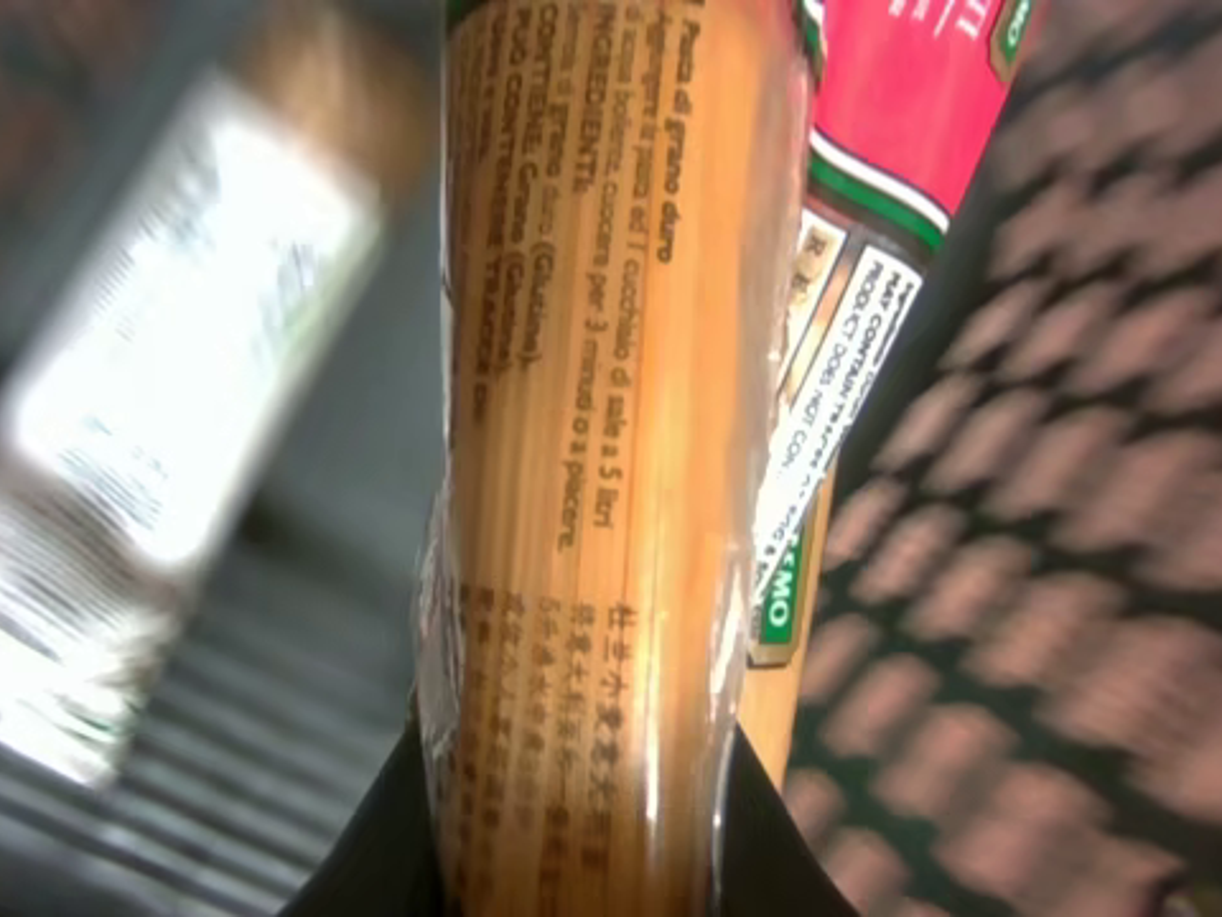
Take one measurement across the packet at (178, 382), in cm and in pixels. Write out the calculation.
Actual size ~ 6.4 cm
Edges: (52, 316), (277, 435)
Apparent size = sqrt((277 - 52)**2 + (435 - 316)**2) = 255 px
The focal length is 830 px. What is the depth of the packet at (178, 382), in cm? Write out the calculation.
Depth = focal length * actual size / apparent size = 830 * 6.4 / 255 = 20.8 cm
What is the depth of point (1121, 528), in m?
0.17
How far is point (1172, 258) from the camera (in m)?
0.19
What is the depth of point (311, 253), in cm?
19.5
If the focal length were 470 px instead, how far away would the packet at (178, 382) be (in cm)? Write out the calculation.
Depth = focal length * actual size / apparent size = 470 * 6.4 / 255 = 11.8 cm
